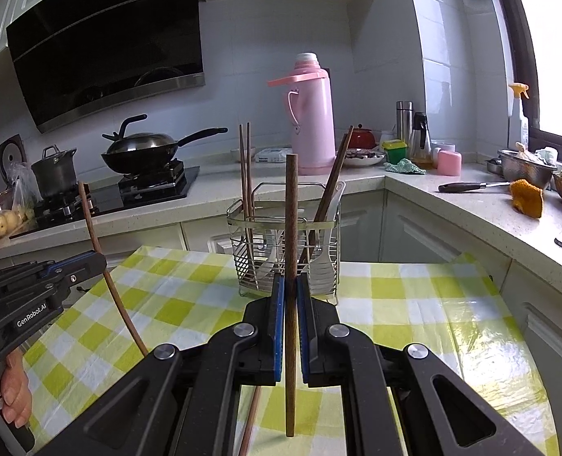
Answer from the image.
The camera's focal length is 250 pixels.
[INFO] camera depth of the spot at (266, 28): 907 mm
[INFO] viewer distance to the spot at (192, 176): 869 mm
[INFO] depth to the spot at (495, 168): 637 mm
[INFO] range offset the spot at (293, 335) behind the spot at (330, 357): 47 mm
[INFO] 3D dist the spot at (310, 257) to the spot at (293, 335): 264 mm
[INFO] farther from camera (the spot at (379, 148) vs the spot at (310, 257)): The spot at (379, 148)
